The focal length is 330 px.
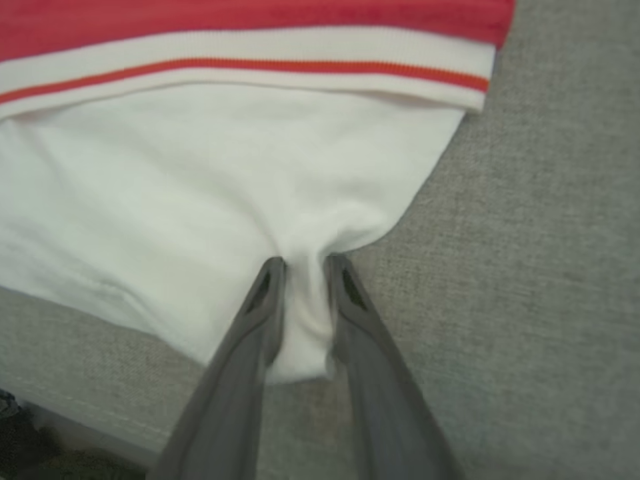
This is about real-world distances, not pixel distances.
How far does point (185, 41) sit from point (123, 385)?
0.364ft

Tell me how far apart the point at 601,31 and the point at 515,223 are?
6.1cm

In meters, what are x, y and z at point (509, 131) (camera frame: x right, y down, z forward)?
(0.050, -0.029, 0.091)

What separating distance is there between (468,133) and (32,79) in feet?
0.442

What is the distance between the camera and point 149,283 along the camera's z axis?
0.316ft

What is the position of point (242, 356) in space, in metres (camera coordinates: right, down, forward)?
(-0.015, 0.023, 0.064)

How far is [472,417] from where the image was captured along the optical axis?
0.087 meters

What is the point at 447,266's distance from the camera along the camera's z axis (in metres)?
0.089

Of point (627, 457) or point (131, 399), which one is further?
point (131, 399)

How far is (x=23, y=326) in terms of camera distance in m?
0.108

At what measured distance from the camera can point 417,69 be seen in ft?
0.285

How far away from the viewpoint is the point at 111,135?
0.100 m

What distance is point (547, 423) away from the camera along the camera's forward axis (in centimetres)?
8.4

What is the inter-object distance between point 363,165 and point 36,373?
13.6 centimetres

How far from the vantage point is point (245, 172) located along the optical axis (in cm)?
9.5

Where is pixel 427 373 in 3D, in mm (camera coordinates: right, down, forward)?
(28, 35, 88)

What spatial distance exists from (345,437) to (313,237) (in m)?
0.056

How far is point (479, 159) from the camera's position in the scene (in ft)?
0.298
